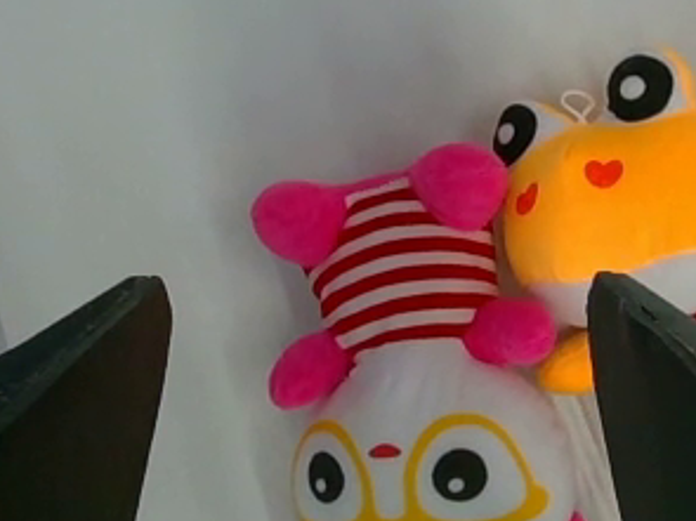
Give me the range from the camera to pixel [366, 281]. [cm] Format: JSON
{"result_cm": 39.5}
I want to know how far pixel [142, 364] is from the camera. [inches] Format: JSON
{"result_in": 5.4}
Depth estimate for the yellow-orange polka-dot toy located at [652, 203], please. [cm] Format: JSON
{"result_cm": 34.8}
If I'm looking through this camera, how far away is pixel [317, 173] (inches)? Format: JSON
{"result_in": 18.2}
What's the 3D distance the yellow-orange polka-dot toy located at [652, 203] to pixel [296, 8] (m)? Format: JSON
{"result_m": 0.212}
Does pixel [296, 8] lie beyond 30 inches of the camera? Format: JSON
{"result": false}
